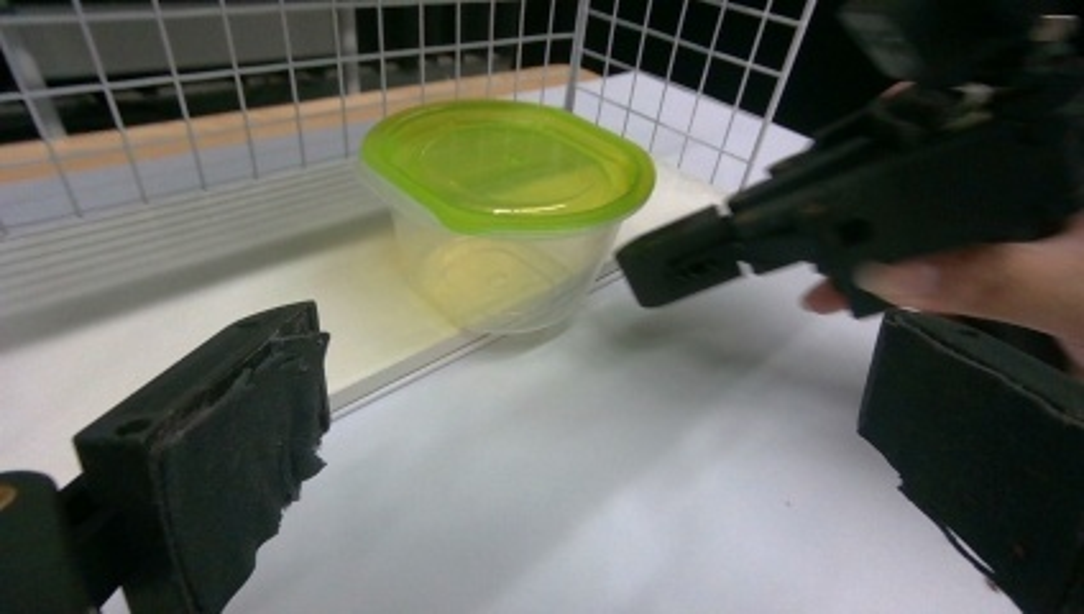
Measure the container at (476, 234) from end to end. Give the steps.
Physical size ~ 10.3 cm
Endpoints: (376, 126), (596, 266)
Size in pixels = sqrt((596 - 376)**2 + (266 - 126)**2) = 261 px
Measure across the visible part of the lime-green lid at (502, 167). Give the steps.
Physical size ~ 10.5 cm
Endpoints: (371, 167), (653, 167)
Size in pixels = 653 - 371 = 282 px
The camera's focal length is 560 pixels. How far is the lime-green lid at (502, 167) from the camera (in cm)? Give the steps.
Distance from the camera = focal length * physical size / size in pixels = 560 * 10.5 / 282 = 20.9 cm
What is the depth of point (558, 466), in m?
0.193
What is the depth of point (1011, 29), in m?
0.134
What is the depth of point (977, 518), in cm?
7.3
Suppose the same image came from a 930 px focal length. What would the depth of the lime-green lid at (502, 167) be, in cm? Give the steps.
Distance from the camera = focal length * physical size / size in pixels = 930 * 10.5 / 282 = 34.6 cm
